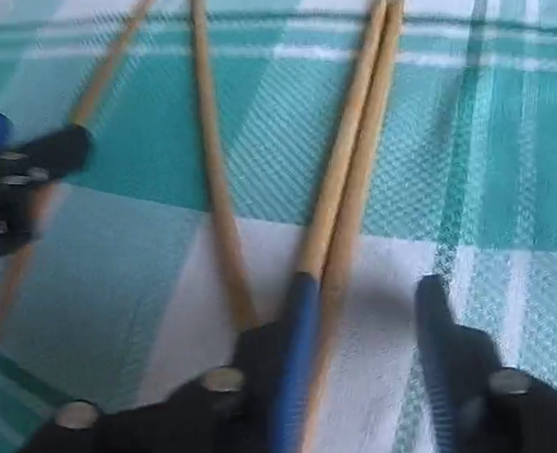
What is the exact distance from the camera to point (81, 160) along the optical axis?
0.190 m

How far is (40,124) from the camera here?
0.217 meters

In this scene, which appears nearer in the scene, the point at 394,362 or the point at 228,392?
the point at 228,392

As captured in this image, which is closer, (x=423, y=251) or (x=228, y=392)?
(x=228, y=392)

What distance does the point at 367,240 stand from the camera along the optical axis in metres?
0.144

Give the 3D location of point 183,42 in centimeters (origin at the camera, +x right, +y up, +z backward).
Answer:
(-4.6, 8.3, -21.3)

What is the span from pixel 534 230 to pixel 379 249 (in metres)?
0.046

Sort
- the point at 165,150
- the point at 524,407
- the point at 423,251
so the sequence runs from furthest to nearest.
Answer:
the point at 165,150, the point at 423,251, the point at 524,407

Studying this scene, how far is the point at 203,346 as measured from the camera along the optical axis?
145mm

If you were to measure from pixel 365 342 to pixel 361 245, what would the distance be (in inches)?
1.16

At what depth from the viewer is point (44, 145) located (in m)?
0.171

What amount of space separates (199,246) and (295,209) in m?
0.034

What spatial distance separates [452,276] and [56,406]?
0.449 feet

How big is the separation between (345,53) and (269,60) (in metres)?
0.031

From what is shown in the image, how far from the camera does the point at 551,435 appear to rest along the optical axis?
0.200 ft

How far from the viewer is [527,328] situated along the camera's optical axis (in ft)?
0.390

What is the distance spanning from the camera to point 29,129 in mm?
218

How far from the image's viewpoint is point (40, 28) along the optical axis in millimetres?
266

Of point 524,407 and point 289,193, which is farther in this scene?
point 289,193

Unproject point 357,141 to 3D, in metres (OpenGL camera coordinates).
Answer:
(0.026, 0.028, -0.157)

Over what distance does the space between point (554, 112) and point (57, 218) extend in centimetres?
19.1

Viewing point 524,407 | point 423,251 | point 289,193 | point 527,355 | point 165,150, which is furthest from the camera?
point 165,150

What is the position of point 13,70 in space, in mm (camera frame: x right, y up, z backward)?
(-164, 85, -252)
